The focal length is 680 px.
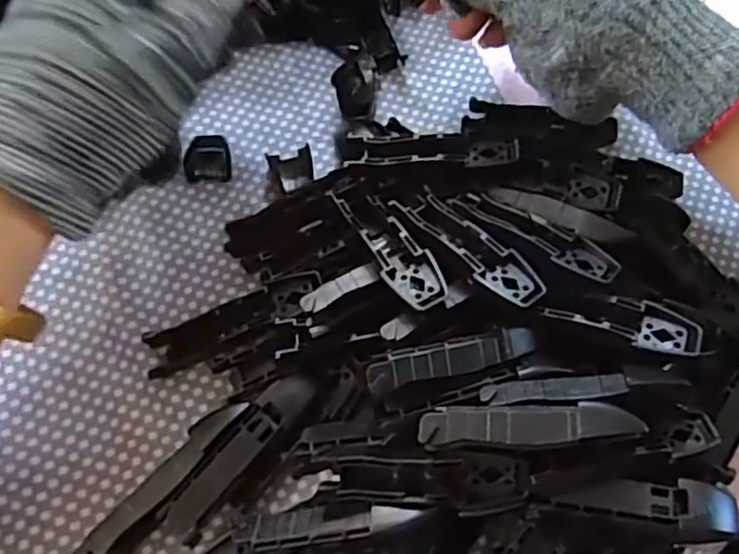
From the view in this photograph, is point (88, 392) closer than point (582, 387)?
No

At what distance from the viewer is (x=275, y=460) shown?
265 millimetres

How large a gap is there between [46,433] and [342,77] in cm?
18.3

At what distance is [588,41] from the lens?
22.0 cm

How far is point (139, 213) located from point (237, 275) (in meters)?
0.05

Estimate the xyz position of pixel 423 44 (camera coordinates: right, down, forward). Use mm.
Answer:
(27, -118, 332)

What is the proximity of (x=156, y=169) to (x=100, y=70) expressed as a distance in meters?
0.10

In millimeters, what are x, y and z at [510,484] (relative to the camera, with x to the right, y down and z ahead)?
(47, 66, 226)

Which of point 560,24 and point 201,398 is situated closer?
point 560,24

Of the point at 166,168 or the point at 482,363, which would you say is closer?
the point at 482,363

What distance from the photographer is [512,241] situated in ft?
0.80

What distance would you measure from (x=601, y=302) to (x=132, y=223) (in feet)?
0.65

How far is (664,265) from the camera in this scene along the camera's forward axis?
26.4 centimetres

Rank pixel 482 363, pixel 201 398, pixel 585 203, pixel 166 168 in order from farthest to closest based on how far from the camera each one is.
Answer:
pixel 166 168 > pixel 201 398 > pixel 585 203 > pixel 482 363

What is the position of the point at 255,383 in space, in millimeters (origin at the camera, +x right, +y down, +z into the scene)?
(-40, 38, 274)

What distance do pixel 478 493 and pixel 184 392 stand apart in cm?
12.3

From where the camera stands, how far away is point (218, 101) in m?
0.33

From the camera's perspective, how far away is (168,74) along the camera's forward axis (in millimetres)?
226

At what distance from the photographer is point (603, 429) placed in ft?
0.67

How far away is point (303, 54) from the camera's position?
33.6 cm

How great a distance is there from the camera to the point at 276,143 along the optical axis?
322 millimetres

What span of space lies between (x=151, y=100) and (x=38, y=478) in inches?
5.78

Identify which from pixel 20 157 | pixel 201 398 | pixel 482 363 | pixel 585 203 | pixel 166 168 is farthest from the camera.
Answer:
pixel 166 168
